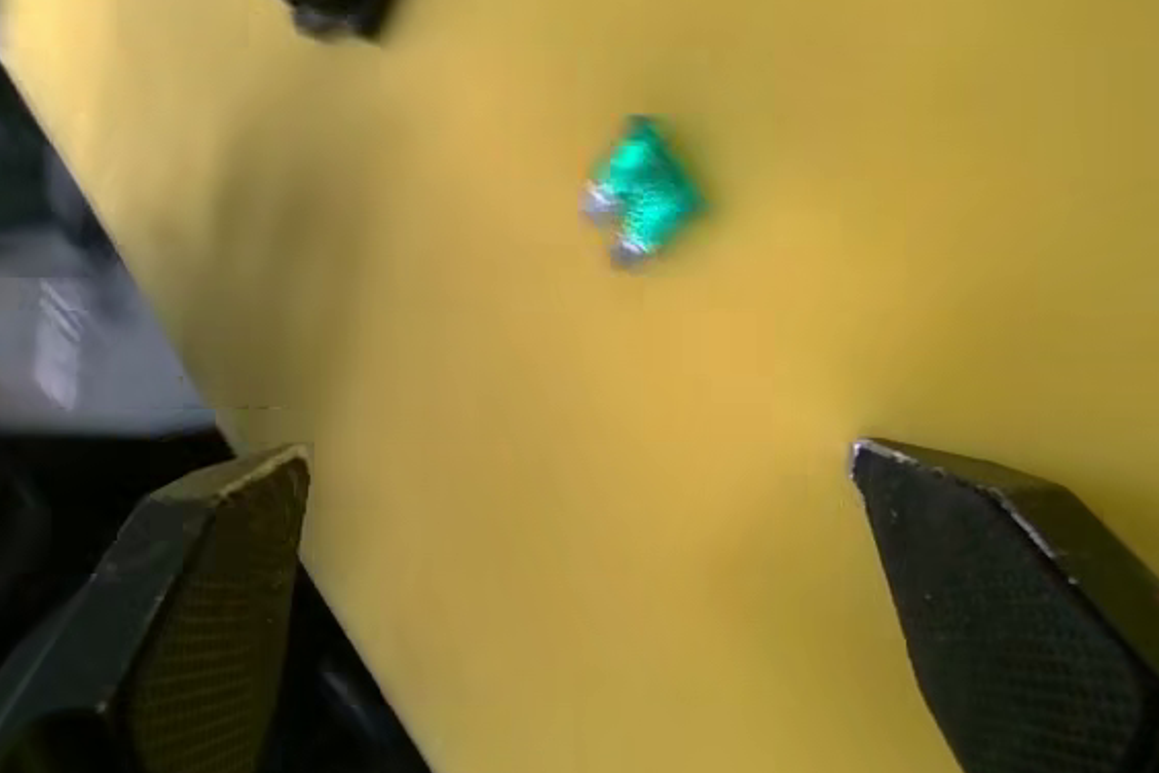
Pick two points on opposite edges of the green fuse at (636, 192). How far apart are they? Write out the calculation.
True size ~ 1.6 cm
Edge pixels: (610, 151), (669, 245)
Apparent size = sqrt((669 - 610)**2 + (245 - 151)**2) = 111 px
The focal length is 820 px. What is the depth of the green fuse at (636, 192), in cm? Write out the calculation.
Depth = focal length * true size / apparent size = 820 * 1.6 / 111 = 11.8 cm
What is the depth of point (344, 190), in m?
0.199
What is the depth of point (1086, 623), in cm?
6.2
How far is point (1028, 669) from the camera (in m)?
0.069
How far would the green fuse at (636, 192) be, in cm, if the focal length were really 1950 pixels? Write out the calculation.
Depth = focal length * true size / apparent size = 1950 * 1.6 / 111 = 28.1 cm
